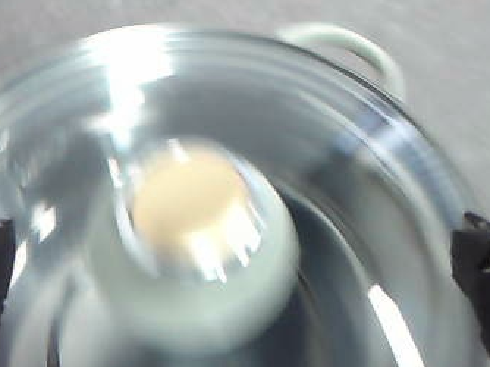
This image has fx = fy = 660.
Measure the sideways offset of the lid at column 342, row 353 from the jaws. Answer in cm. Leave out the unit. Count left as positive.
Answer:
-4.7
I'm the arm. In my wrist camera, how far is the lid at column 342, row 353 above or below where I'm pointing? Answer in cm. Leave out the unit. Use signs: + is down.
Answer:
14.1
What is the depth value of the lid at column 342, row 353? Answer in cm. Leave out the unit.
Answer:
30.4
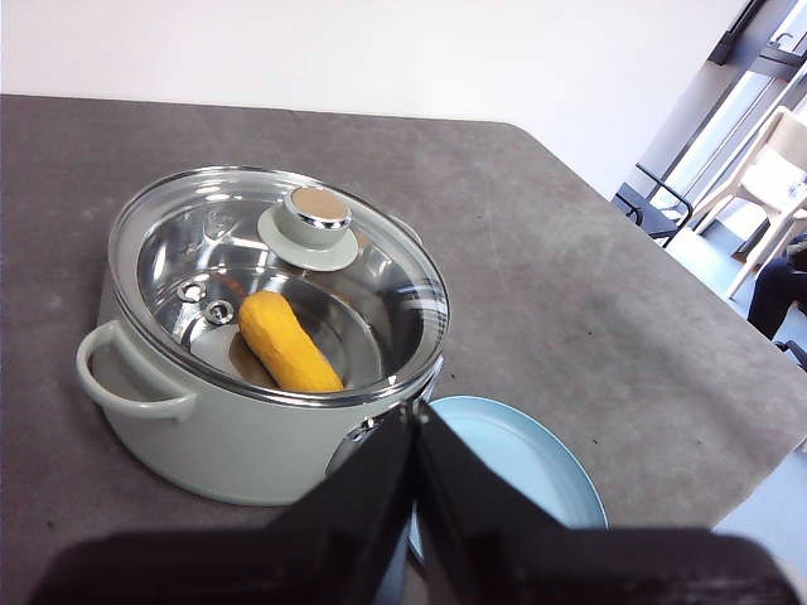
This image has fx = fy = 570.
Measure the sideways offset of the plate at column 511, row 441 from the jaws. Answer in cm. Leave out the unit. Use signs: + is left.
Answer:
-9.4
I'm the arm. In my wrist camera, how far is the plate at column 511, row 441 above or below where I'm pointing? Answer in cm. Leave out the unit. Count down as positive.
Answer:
24.4
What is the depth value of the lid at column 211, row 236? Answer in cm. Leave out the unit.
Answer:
44.7
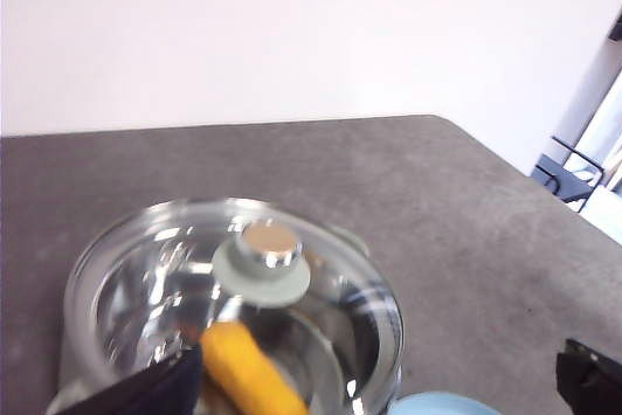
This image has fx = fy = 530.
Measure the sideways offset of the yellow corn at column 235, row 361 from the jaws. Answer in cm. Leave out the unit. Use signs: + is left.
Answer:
11.7
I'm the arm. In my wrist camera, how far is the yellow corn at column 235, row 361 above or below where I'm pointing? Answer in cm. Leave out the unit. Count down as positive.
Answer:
15.8
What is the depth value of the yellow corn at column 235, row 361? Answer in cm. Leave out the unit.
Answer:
42.2
